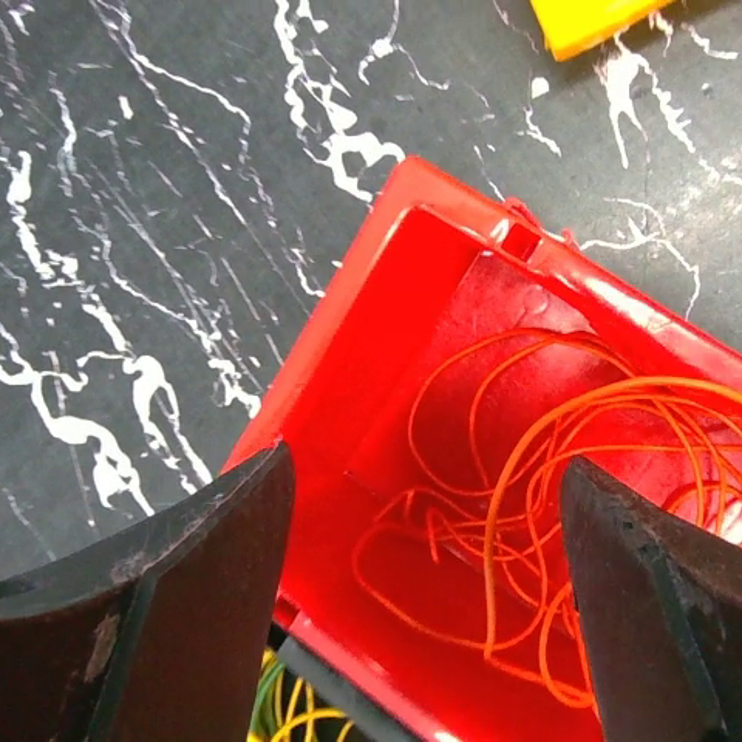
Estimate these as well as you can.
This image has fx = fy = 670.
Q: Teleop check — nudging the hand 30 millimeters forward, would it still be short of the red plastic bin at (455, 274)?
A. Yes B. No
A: A. Yes
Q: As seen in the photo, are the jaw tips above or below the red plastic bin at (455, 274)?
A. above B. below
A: B. below
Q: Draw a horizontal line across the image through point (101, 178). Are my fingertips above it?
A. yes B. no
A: B. no
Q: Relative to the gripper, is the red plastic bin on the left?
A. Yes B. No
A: B. No
